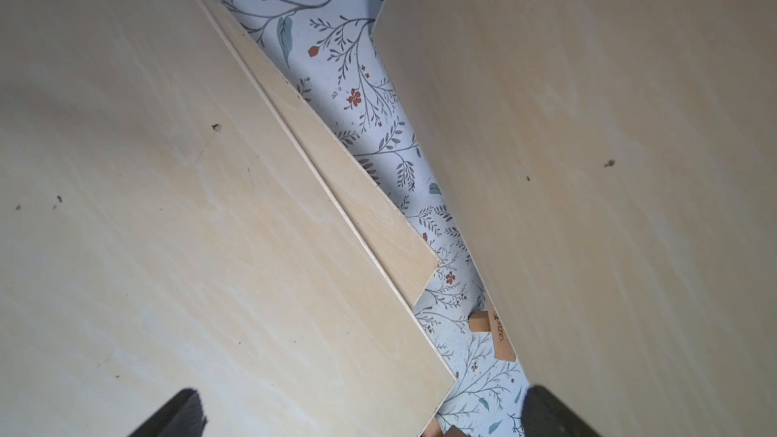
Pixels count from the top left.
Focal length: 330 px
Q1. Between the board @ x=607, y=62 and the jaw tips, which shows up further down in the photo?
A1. the jaw tips

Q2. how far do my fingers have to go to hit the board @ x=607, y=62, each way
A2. right 10.1 centimeters, up 8.0 centimeters, forward 8.4 centimeters

